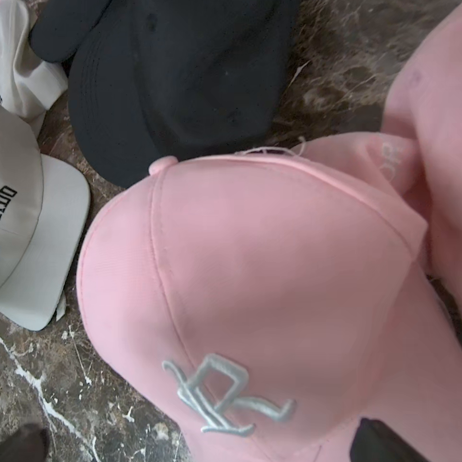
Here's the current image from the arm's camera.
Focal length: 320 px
**Question:** If one person said the pink cap at 259,303 is left of the black cap at 179,64 and another said the black cap at 179,64 is left of the pink cap at 259,303, which claim would be wrong, the second claim or the first claim?
**Answer:** the first claim

**Question:** Which direction, right or left as seen in the image, should the pink cap at 259,303 be nudged to get it farther from the black cap at 179,64?
**Answer:** right

**Question:** If a horizontal line swept down the image from its top edge, which would it touch first, the black cap at 179,64 or the pink cap at 259,303?
**Answer:** the black cap

**Question:** First claim: the pink cap at 259,303 is nearer the camera than the black cap at 179,64. Second claim: the black cap at 179,64 is nearer the camera than the pink cap at 259,303. Which is true, the first claim or the second claim?
**Answer:** the first claim

